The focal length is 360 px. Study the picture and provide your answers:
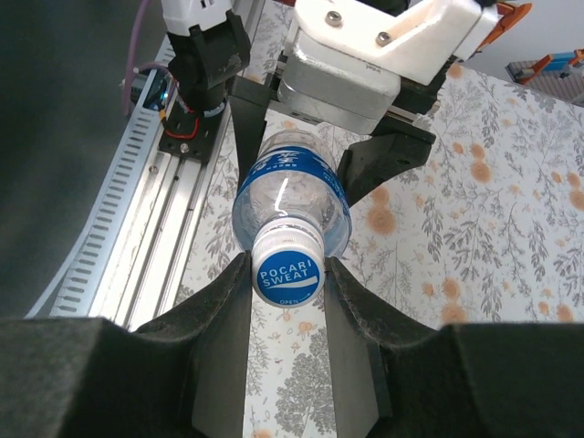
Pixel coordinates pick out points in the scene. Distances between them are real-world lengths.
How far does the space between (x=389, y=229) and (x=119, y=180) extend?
1.254 ft

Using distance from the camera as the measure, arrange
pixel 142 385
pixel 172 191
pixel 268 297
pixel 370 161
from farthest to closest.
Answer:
pixel 172 191 > pixel 370 161 > pixel 268 297 > pixel 142 385

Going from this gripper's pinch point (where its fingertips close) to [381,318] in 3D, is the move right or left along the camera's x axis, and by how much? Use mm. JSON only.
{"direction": "right", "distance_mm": 22}

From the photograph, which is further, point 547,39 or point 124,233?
point 547,39

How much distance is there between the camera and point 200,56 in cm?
39.4

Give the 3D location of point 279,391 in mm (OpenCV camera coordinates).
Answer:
(-16, 200, 409)

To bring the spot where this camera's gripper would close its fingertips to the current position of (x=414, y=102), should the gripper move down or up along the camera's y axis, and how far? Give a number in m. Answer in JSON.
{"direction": "up", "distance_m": 0.064}

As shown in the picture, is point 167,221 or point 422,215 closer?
point 167,221

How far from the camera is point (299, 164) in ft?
0.588

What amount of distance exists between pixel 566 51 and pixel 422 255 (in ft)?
1.787

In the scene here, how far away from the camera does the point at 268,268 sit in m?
0.136

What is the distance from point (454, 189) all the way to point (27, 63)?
2.159ft

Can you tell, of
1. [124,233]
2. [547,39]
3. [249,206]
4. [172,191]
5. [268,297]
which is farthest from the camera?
[547,39]

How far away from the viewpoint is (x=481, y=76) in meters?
0.699

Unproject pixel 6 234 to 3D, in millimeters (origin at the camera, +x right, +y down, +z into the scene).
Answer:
(-337, 19, 417)

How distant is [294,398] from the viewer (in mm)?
405

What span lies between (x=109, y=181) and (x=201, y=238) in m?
0.141

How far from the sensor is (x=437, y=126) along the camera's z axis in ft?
2.058

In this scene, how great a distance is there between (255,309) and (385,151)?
139mm

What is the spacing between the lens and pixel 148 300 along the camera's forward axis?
428 mm

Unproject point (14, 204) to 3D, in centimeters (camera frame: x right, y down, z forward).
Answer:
(-33.8, -1.5, 43.0)

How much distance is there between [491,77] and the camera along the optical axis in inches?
27.73

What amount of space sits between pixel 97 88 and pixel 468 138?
0.606 meters

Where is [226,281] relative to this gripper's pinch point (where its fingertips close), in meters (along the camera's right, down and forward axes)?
(-0.019, 0.000, -0.040)

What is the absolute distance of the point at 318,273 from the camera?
13.8cm

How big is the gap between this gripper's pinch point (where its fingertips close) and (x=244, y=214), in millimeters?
42

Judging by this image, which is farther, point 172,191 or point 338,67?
point 172,191
